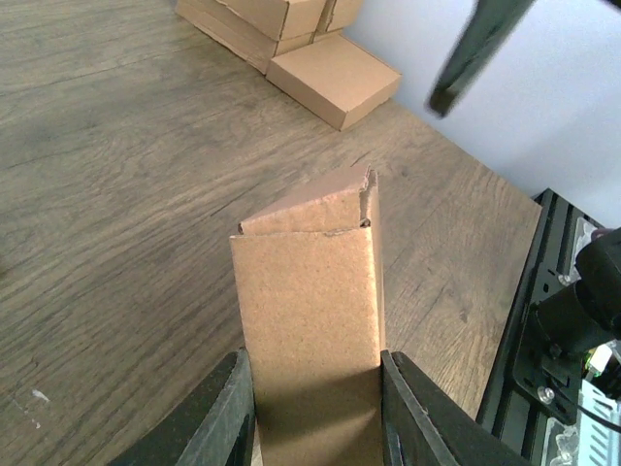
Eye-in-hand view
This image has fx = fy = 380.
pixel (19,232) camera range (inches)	11.4
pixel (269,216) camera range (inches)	3.2
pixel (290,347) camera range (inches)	3.4
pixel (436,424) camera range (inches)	2.3
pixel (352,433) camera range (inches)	3.5
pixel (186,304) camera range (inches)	11.9
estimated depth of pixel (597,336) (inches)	14.1
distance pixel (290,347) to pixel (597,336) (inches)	15.5
